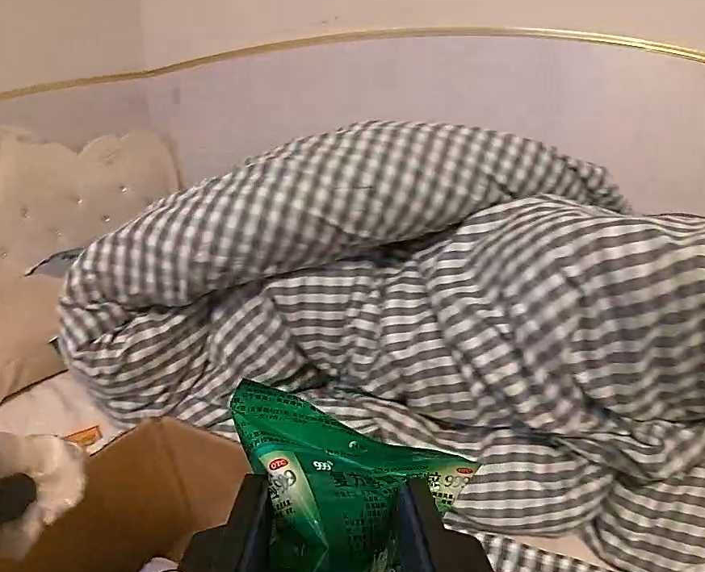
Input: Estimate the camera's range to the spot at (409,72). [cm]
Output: About 122.8 cm.
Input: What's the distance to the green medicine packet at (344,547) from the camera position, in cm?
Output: About 10.7 cm.
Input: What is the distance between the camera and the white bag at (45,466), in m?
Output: About 0.185 m.
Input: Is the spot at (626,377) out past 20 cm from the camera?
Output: Yes.
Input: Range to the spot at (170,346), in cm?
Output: About 52.9 cm.
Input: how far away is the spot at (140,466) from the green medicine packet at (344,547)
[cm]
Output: About 37.6 cm.
